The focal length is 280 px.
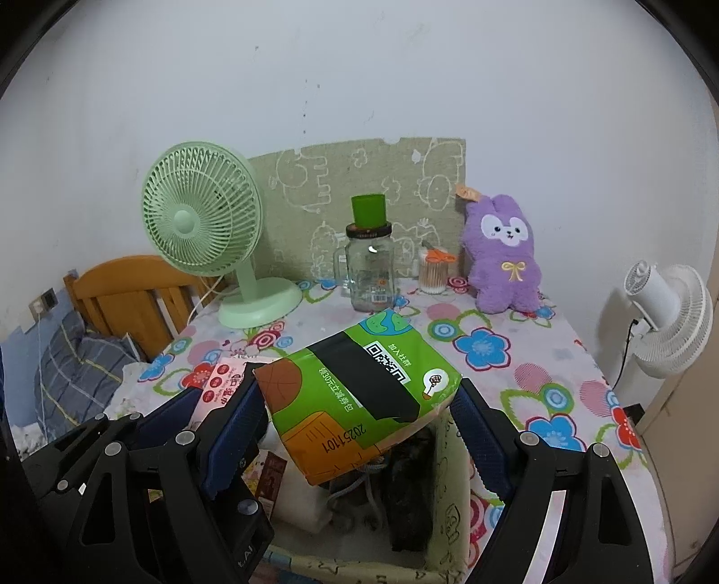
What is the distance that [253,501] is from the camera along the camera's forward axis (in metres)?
0.070

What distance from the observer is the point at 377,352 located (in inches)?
4.39

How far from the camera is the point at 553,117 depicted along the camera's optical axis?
1.144 feet

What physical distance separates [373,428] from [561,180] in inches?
24.12

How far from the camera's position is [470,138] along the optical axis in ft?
1.362

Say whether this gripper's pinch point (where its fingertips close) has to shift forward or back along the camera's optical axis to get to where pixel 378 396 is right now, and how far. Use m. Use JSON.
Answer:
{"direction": "back", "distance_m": 0.034}

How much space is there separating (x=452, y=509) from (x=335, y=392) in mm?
95

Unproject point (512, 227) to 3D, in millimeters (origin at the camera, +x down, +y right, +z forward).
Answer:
(-139, 267, 407)

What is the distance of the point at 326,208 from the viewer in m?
0.525

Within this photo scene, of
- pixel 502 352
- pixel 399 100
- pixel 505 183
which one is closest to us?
pixel 502 352

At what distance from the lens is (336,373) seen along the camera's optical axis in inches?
4.07

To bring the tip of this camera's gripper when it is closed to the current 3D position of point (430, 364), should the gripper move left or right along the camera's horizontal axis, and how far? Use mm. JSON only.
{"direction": "right", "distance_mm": 28}

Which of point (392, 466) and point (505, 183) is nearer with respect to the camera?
point (392, 466)

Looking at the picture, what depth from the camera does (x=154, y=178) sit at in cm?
29.4

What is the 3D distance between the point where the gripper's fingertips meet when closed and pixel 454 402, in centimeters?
4.7

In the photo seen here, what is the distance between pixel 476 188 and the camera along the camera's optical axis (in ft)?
1.517

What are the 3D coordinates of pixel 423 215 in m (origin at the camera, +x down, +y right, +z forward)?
(-0.180, 0.129, 0.507)

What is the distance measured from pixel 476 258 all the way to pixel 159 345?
3.148 ft

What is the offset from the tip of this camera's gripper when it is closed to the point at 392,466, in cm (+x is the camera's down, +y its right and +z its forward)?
(7.6, 2.4, 4.3)

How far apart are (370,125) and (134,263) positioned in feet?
2.380

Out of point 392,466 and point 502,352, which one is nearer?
point 392,466

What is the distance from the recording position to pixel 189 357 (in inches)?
15.59

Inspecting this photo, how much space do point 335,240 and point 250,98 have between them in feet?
1.188

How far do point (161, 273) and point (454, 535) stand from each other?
797mm

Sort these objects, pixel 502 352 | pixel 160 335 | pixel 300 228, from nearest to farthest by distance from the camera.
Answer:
pixel 502 352
pixel 300 228
pixel 160 335

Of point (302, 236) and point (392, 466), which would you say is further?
point (302, 236)

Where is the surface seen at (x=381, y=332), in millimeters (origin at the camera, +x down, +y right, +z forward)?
(11, 11, 121)
